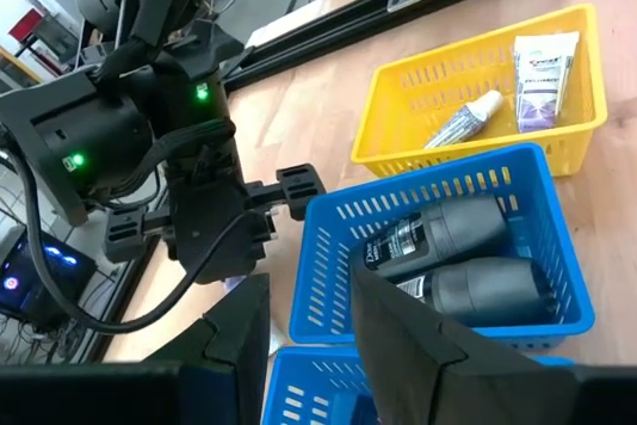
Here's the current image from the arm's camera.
Prompt: If this photo were flipped vertically, which side would the dark bottle at (457, 227) be on, left or right?
Response: right

Prompt: If this photo were flipped vertically, which side would the blue bin at (505, 172) be on, right or left?
Response: right

